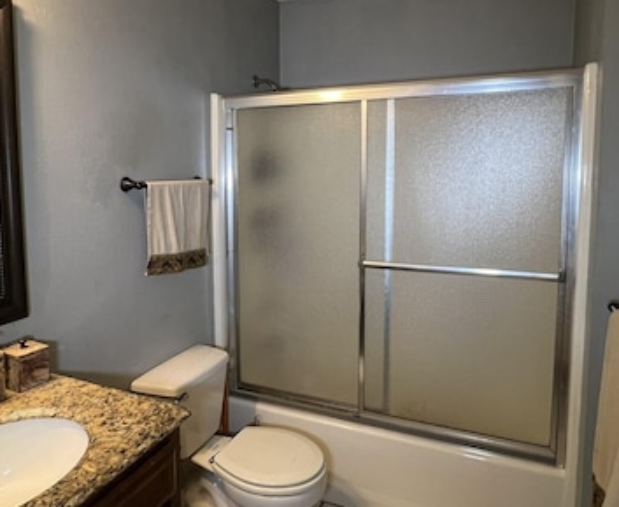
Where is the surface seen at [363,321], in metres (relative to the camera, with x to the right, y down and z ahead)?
(0.25, 0.30, 2.15)

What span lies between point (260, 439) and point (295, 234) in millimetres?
895

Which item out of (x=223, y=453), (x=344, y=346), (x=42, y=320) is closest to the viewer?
(x=42, y=320)

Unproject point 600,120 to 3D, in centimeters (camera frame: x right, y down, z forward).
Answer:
(97, -45, 149)

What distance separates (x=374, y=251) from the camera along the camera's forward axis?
2070 millimetres

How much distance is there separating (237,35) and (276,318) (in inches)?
56.2

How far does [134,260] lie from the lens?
1800 millimetres

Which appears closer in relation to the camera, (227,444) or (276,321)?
(227,444)

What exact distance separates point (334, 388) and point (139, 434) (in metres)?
1.27

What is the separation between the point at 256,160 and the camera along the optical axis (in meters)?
2.24

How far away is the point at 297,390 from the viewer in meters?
2.34

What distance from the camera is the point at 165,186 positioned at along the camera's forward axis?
1.85 meters

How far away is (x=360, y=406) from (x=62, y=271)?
1392 mm

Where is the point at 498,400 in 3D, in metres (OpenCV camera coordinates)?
(0.79, 0.60, 1.97)

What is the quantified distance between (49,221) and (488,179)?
5.17 ft

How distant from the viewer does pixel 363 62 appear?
2.50 m

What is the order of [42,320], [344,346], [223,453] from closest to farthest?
[42,320] → [223,453] → [344,346]

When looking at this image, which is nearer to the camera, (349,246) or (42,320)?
(42,320)

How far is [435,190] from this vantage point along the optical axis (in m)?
1.91

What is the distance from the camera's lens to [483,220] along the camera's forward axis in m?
1.86

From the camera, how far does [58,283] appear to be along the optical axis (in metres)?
1.52

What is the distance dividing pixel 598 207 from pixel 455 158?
1.84 ft

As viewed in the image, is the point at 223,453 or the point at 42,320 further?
the point at 223,453
